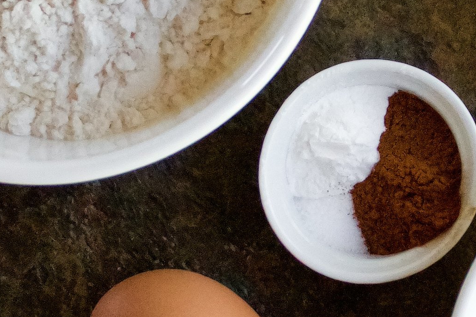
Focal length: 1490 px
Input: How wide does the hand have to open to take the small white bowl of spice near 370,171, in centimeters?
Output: Best guess: 6.5 centimeters.
